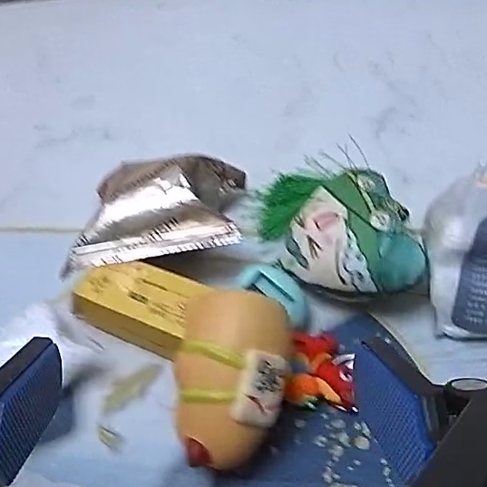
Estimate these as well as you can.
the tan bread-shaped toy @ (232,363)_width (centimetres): 4.4
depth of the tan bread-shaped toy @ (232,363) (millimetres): 262
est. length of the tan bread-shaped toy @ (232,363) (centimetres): 7.5
